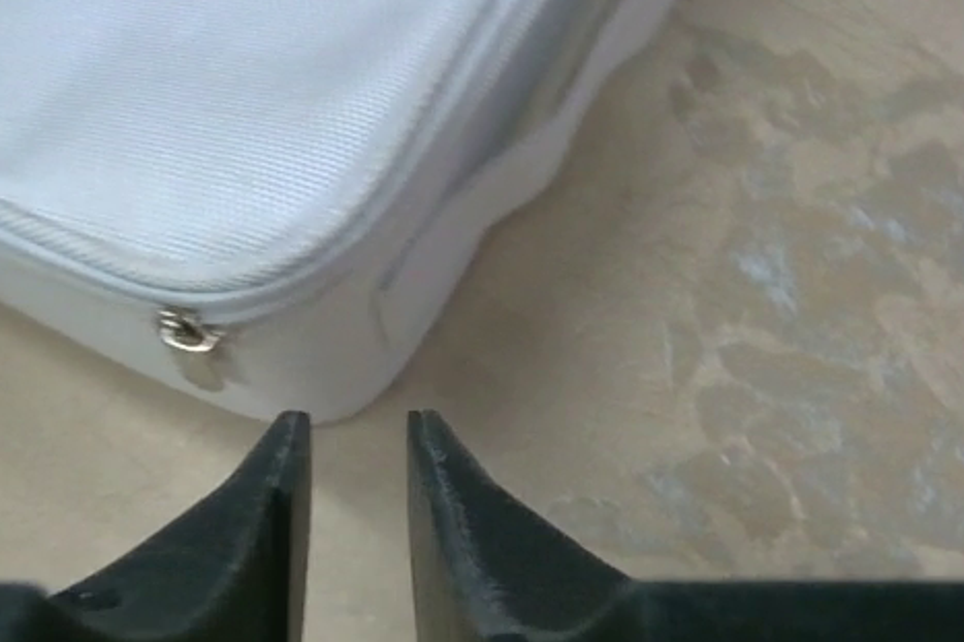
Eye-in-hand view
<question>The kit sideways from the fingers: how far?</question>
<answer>38 mm left to line up with the kit.</answer>
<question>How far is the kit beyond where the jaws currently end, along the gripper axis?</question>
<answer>Estimated 81 mm.</answer>
